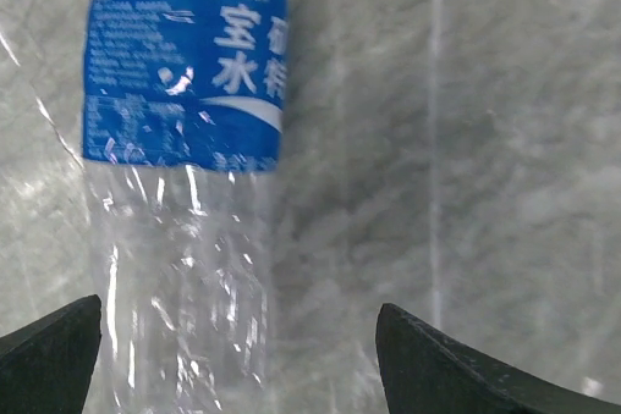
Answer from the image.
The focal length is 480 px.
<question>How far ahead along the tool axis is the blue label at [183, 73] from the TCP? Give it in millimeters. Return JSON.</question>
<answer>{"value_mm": 59}</answer>
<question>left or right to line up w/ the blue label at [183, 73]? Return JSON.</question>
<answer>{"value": "left"}</answer>
